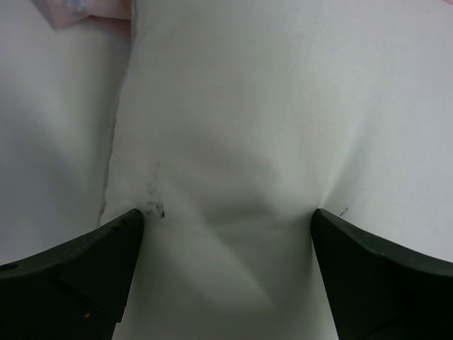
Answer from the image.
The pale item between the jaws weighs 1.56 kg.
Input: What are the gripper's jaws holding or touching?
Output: A pale, soft-looking item
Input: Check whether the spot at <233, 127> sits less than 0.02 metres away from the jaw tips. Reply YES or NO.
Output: NO
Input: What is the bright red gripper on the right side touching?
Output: The gripper on the right is black, not bright red, and it is touching the pale, soft-looking item.
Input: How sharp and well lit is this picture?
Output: Dim and rather blurry
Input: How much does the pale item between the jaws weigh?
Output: 1.56 kg
